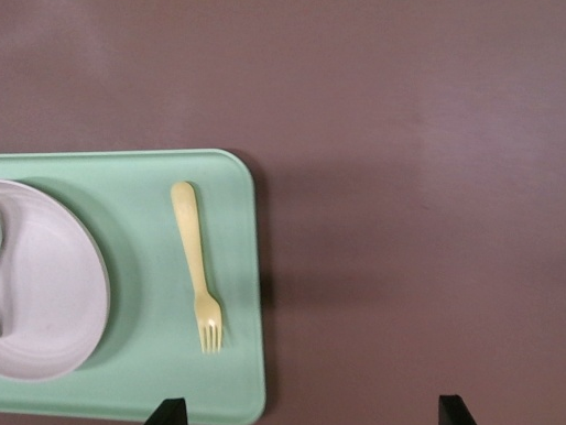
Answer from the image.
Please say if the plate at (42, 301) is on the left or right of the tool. Left.
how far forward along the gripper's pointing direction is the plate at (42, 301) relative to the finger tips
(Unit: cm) 26 centimetres.
